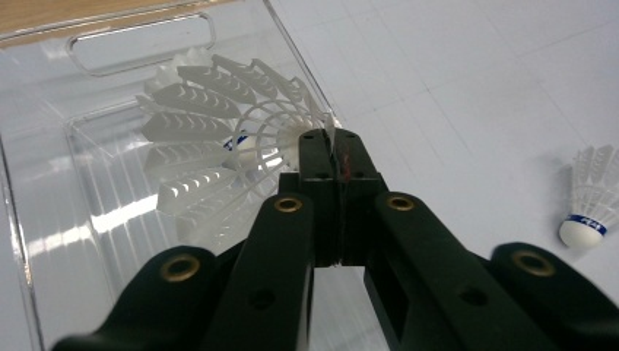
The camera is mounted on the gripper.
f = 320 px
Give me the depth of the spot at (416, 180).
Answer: about 25.8 cm
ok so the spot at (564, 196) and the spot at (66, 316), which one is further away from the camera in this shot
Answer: the spot at (564, 196)
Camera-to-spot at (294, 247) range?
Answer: about 6.5 cm
